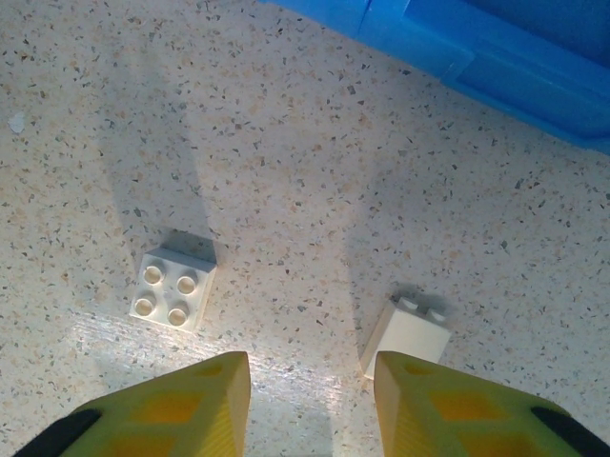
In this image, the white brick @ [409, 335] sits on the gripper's right.
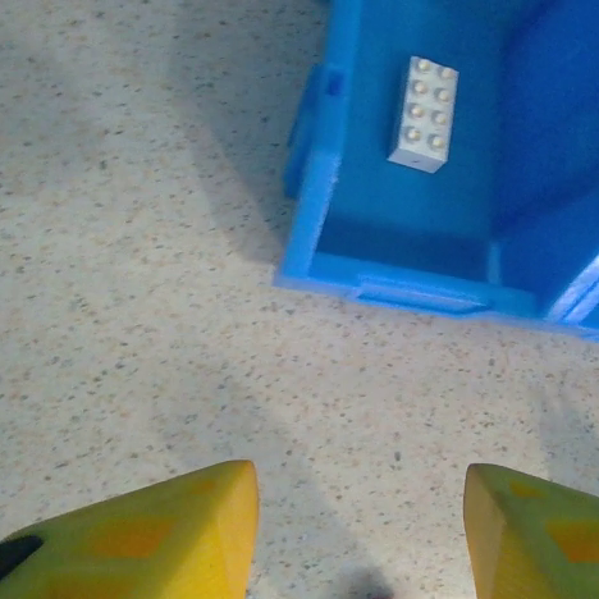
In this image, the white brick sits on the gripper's right.
